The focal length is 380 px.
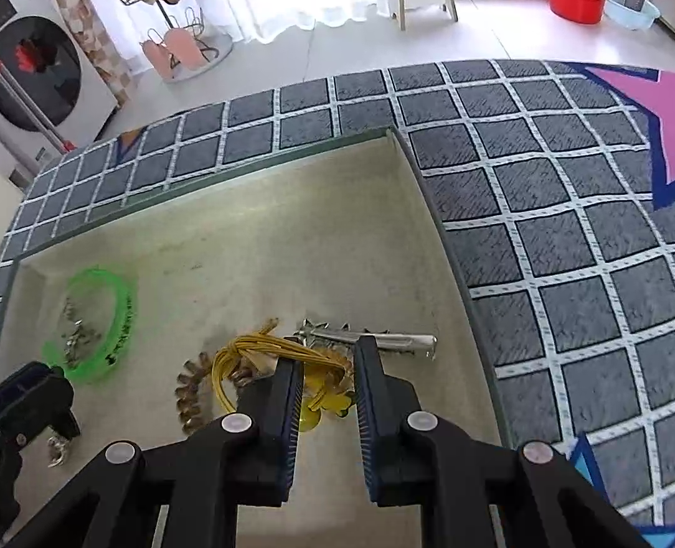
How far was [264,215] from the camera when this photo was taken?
0.696 feet

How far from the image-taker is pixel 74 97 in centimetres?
120.3

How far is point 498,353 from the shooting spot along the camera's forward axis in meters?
0.156

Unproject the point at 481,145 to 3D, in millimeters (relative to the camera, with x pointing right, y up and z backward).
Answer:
(88, 77, -211)

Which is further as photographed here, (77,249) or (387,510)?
(77,249)

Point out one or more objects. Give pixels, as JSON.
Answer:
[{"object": "yellow cord", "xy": [261, 348]}]

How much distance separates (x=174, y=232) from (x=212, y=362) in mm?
95

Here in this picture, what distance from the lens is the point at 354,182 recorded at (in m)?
0.203

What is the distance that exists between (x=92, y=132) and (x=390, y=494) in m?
1.771

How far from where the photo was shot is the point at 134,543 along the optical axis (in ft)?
0.168

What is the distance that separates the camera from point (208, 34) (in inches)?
57.49

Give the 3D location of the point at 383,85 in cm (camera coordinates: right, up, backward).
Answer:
(3.4, 13.8, -25.5)

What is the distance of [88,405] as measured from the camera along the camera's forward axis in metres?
0.180

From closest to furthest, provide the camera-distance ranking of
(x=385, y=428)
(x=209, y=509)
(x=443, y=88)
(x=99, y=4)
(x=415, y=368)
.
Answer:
1. (x=209, y=509)
2. (x=385, y=428)
3. (x=415, y=368)
4. (x=443, y=88)
5. (x=99, y=4)

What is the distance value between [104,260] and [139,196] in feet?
0.205

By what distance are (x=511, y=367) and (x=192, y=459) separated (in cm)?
13.5

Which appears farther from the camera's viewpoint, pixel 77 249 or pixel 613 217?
pixel 77 249

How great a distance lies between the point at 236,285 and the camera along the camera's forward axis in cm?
19.7
